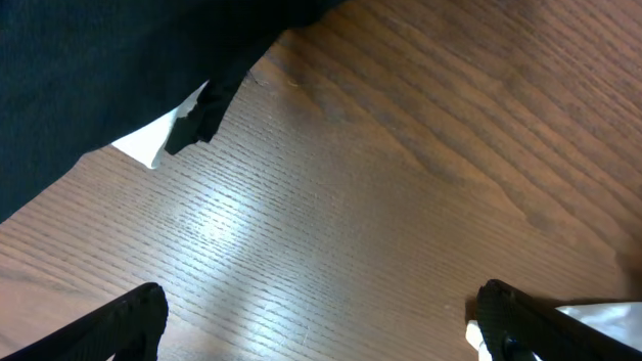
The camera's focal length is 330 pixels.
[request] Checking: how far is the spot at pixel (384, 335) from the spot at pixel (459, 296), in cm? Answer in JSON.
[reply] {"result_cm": 6.4}
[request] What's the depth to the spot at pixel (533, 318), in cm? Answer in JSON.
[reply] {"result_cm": 7.2}
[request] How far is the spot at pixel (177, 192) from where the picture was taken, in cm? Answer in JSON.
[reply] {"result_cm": 21.6}
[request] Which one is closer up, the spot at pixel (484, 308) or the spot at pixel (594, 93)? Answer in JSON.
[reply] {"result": "spot at pixel (484, 308)"}
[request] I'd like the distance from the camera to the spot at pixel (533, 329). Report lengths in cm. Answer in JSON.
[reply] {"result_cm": 7.1}
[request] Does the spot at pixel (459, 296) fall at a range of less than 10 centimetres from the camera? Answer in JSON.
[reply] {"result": false}
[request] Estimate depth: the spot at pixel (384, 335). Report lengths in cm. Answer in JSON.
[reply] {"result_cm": 25.2}
